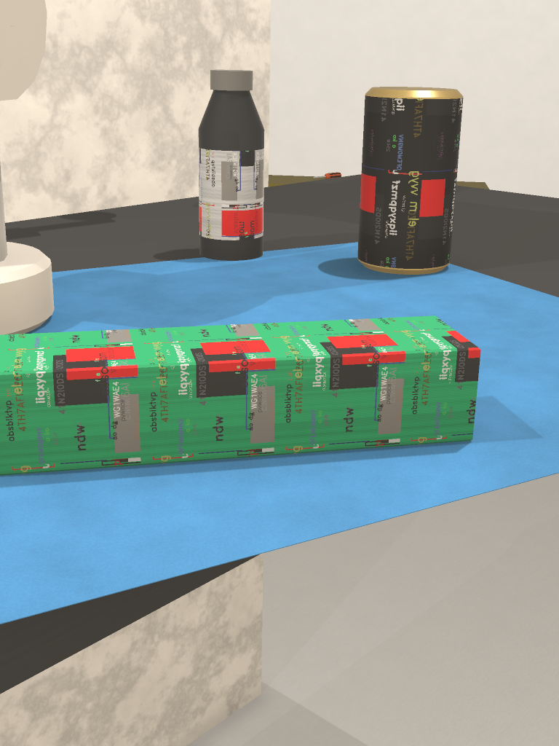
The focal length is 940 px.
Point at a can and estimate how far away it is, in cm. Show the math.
Location: (408, 178)
Endpoints: (405, 274), (414, 86)
Apparent span = √((414 - 405)² + (274 - 86)²) = 188 px
Physical span ≈ 12.4 cm
Distance = focal length × physical span / apparent span = 940 × 12.4 / 188 = 62.0 cm
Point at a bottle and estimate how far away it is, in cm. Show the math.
Location: (231, 170)
Endpoints: (231, 70), (231, 260)
Apparent span = 260 - 70 = 190 px
Physical span ≈ 13.1 cm
Distance = focal length × physical span / apparent span = 940 × 13.1 / 190 = 64.8 cm
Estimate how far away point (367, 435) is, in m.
0.363
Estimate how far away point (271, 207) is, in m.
0.907
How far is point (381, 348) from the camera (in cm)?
35.8
